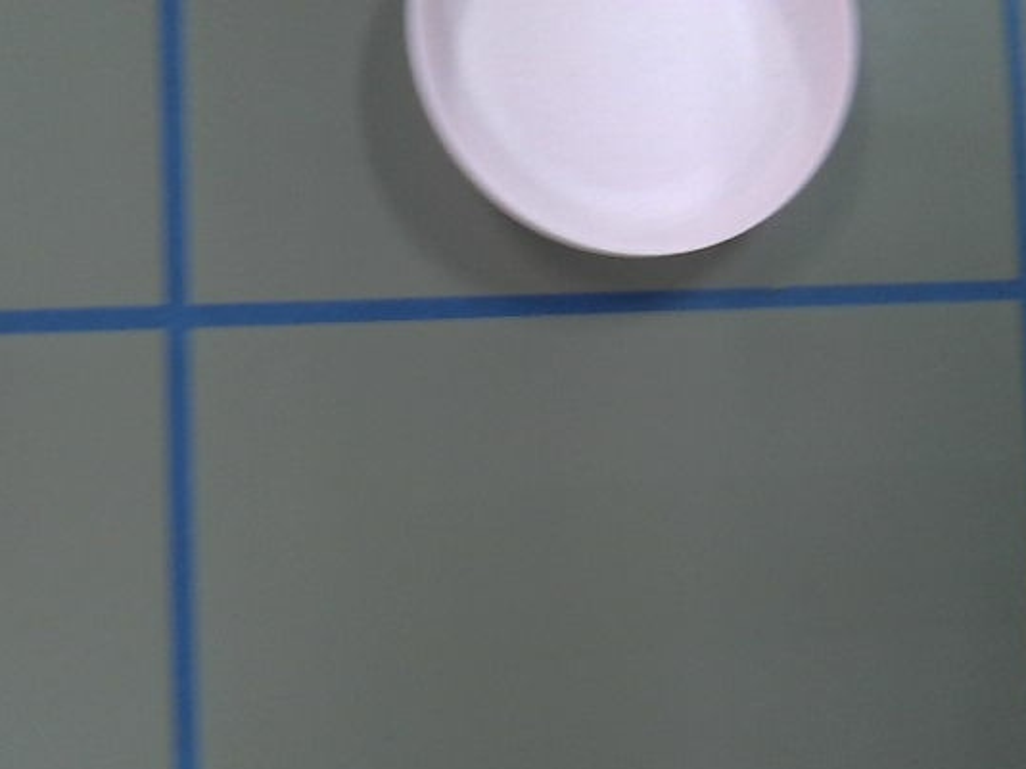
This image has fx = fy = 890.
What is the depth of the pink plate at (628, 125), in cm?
39.7
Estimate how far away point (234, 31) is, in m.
0.387
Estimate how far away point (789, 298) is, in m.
0.424
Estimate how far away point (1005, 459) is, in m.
0.440
